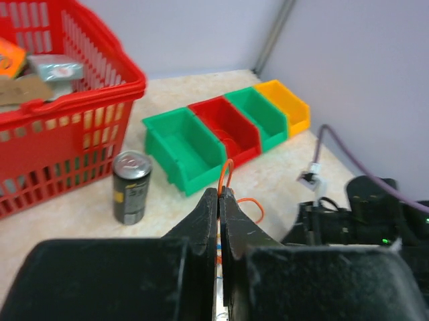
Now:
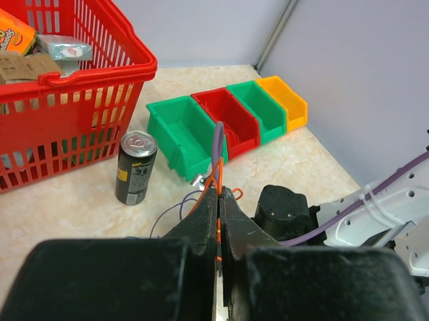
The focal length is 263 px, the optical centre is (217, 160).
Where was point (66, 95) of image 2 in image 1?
[52, 120]
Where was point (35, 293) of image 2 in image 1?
on the gripper
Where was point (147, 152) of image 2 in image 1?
[141, 172]
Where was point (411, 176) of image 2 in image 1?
moved
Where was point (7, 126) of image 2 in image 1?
out of view
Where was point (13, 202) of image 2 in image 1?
[8, 229]
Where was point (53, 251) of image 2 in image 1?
on the gripper
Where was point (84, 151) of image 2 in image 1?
[79, 172]
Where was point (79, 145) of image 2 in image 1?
[73, 167]
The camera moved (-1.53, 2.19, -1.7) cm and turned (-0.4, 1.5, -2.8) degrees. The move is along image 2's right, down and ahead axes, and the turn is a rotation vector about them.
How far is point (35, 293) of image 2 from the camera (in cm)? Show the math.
Match in image 1: it moves with the camera, so can't triangulate
Depth by eye ≈ 3.0 cm
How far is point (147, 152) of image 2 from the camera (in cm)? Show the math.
Match in image 1: (141, 172)
Lens distortion: small
Without the rotation = (141, 172) rotated by (0.4, -1.5, 2.8) degrees = (133, 166)
Parallax in x = 133 - 147 = -14 px
Pixels from centre = 133 - 217 = -84 px
Depth = (focal length * move right - pixels from centre * move ahead) / parallax = (263 * (-1.53) - (-84) * (-1.7)) / (-14) = (-402.39 - 142.8) / (-14) = -545.19 / (-14) = 38.9 cm
